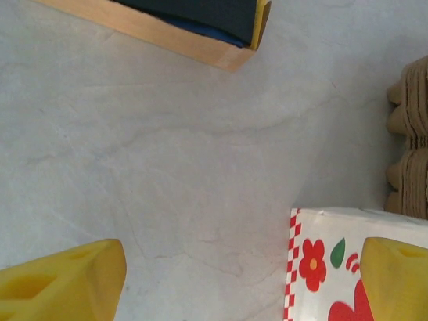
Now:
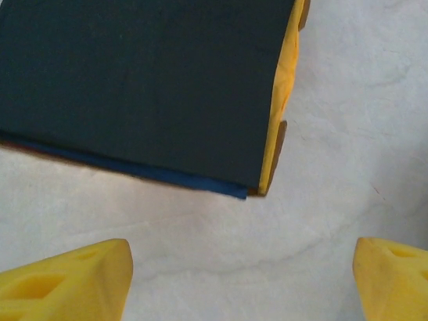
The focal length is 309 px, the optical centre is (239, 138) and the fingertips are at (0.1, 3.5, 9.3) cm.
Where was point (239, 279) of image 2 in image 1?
[228, 140]
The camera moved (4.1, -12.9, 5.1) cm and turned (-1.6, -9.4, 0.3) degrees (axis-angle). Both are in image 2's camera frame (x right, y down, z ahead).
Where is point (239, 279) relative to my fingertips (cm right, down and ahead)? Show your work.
Match in image 1: (228, 140)
Lens distortion: small
Corrected for the turn = (228, 140) rotated by (1.6, 9.4, -0.3) degrees = (279, 131)
Shift in y = 131 − 279 = -148 px
Pixels from centre = 131 − 138 = -7 px
Depth = (focal length × move down − pixels from centre × move ahead) ÷ shift = (309 × (-12.9) − (-7) × 5.1) ÷ (-148) = (-3986.1 − (-35.7)) ÷ (-148) = -3950.4 ÷ (-148) = 26.7 cm
Right of the camera = (x − centre x) × depth ÷ focal length = (239 − 239) × 26.7 ÷ 309 = 0.0 cm
Down from the camera = (y − centre y) × depth ÷ focal length = (279 − 138) × 26.7 ÷ 309 = 12.2 cm
From the fingertips = (right, down, depth) − fingertips = (0.0, 12.2, 26.7) − (0.1, 3.5, 9.3) = (-0.1, 8.7, 17.4) cm
Would closing now pinch that exact spot? no
